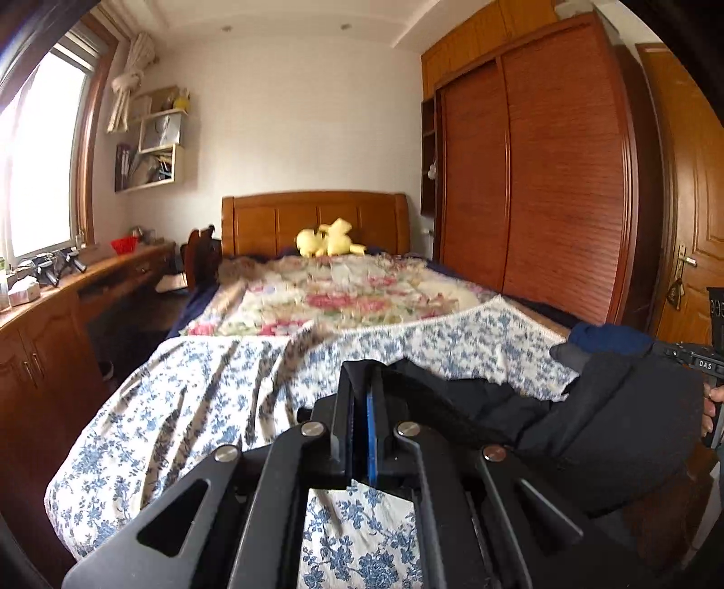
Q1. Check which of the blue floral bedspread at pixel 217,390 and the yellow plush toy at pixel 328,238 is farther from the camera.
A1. The yellow plush toy is farther.

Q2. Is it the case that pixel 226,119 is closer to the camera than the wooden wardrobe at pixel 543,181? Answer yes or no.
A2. no

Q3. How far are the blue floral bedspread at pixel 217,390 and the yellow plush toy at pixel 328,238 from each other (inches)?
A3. The distance is about 58.6 inches.

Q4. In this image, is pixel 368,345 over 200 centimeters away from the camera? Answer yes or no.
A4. no

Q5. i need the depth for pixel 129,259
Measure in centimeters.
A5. 118.4 centimeters.

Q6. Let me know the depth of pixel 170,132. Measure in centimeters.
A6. Around 139.4 centimeters.

